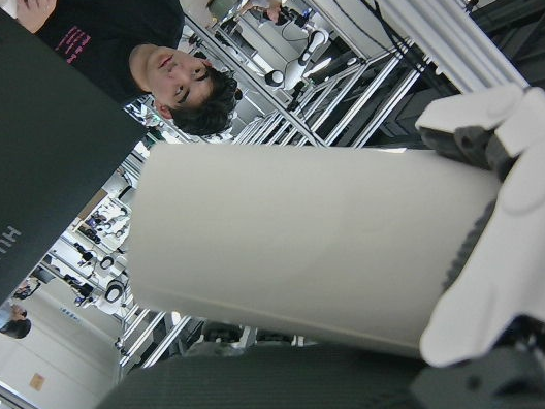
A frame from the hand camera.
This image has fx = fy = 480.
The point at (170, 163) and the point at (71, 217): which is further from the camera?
The point at (71, 217).
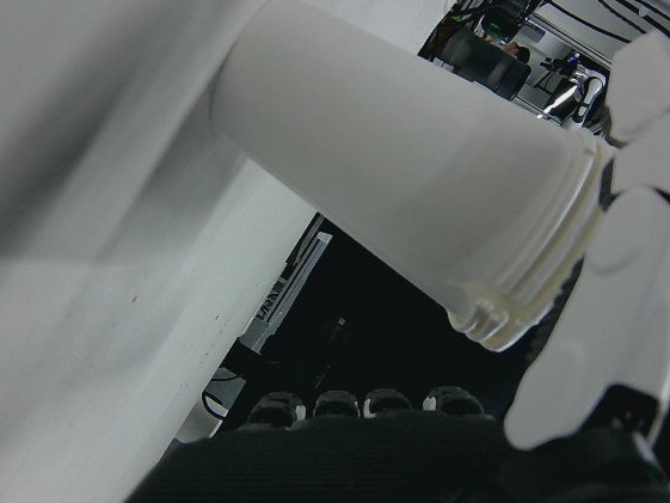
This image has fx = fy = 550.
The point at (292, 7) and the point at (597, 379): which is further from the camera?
The point at (292, 7).
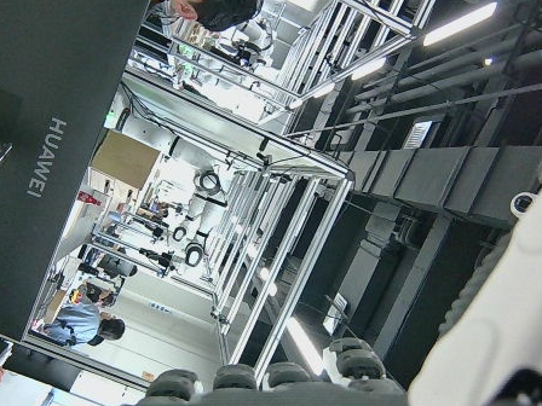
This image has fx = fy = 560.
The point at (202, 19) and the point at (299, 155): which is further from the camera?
The point at (299, 155).
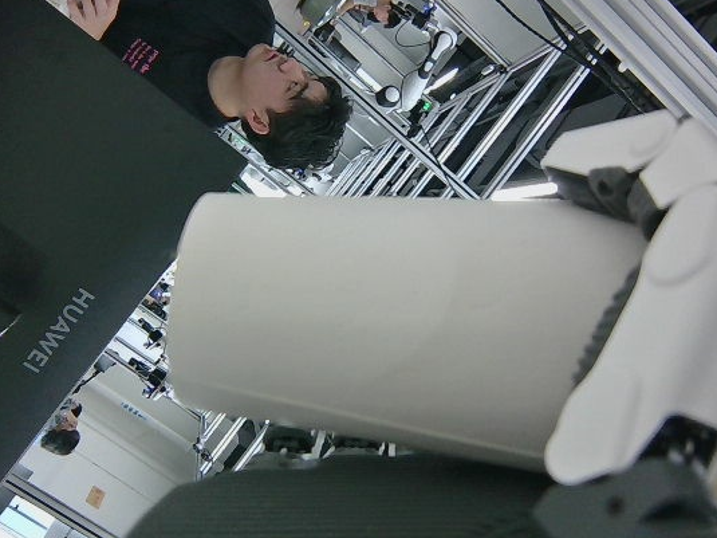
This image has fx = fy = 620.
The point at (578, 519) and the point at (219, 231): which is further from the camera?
The point at (219, 231).
